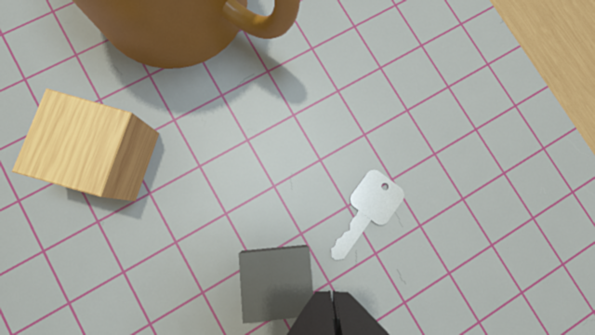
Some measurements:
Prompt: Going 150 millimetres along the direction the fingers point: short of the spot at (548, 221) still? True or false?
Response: false

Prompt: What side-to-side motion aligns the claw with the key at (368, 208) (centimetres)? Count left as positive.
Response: -2.5

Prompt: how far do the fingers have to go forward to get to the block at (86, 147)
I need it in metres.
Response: 0.035

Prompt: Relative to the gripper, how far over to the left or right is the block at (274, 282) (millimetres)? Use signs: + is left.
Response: +22

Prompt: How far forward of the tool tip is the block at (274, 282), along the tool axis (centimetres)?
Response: 4.2

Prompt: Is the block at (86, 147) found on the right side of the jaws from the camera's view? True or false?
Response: false

